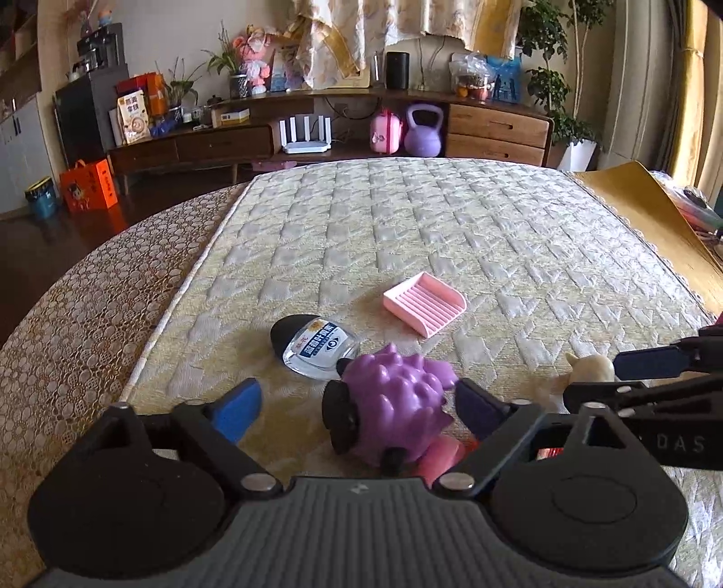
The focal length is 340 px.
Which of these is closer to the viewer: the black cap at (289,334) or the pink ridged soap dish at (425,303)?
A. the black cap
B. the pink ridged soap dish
A
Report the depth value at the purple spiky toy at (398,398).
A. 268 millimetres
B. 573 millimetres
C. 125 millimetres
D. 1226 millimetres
C
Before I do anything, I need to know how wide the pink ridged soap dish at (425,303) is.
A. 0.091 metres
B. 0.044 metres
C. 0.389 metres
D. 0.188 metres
B
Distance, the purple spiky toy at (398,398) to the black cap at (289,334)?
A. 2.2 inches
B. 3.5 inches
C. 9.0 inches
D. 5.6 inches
B
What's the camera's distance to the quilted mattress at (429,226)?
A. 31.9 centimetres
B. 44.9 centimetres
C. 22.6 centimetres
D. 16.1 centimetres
A
